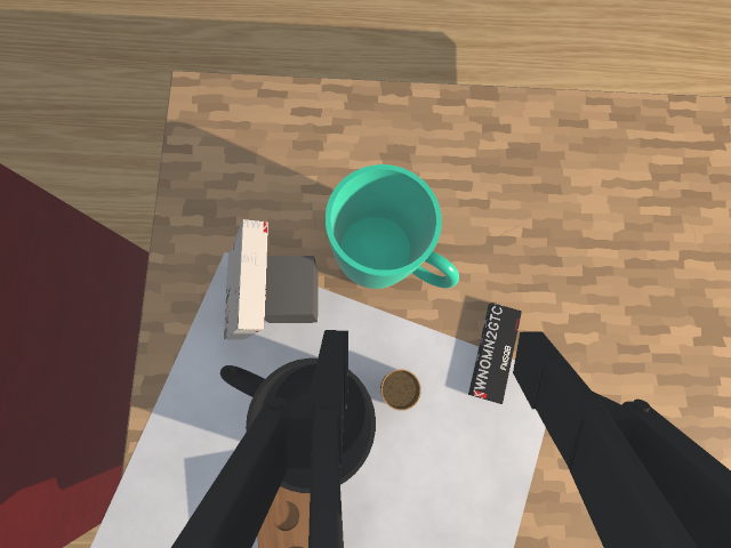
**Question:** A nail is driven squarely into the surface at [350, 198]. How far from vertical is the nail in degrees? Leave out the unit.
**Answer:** 86

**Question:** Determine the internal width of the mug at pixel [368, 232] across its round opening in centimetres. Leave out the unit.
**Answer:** 7.8

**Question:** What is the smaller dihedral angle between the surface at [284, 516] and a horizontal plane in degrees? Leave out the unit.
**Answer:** 0

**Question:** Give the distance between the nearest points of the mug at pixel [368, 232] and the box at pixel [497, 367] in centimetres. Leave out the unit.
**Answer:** 5.1

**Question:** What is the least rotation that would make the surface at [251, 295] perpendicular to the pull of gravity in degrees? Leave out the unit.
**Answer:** 19

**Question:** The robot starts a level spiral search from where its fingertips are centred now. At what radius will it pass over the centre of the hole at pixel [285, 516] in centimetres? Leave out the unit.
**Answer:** 14.2

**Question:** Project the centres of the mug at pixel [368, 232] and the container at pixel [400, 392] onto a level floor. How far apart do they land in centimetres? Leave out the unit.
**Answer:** 12.7

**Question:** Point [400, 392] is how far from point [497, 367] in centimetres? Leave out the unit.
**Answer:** 8.8

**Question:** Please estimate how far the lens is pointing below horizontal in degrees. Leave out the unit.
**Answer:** 78

